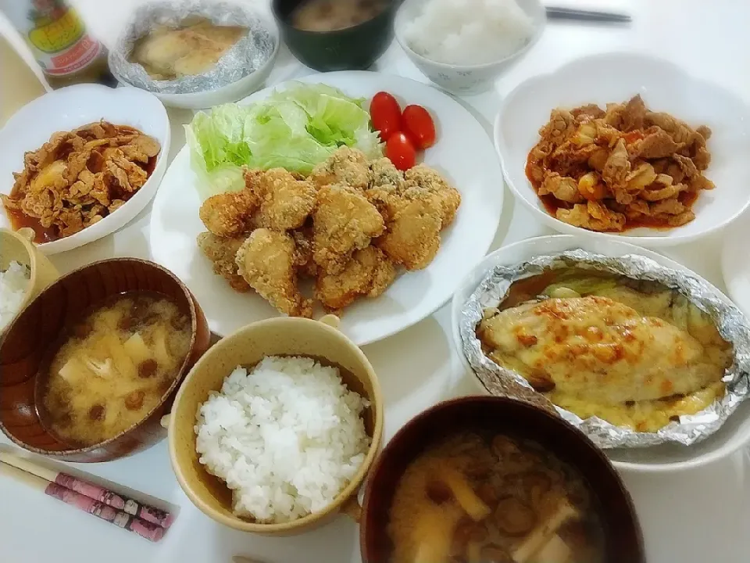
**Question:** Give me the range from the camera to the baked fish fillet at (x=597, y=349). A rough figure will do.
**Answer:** Maybe 51 cm.

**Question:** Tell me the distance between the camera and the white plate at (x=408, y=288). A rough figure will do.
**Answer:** Roughly 60 cm from the viewpoint.

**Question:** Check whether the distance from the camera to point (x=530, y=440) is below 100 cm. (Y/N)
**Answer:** Y

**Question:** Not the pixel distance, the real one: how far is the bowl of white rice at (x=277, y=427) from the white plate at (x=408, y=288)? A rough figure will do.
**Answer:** Around 14 cm, point to point.

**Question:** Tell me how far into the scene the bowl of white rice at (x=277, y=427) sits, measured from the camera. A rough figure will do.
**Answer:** Roughly 51 cm.

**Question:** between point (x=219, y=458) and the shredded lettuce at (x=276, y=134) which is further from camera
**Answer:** I'd go with the shredded lettuce at (x=276, y=134).

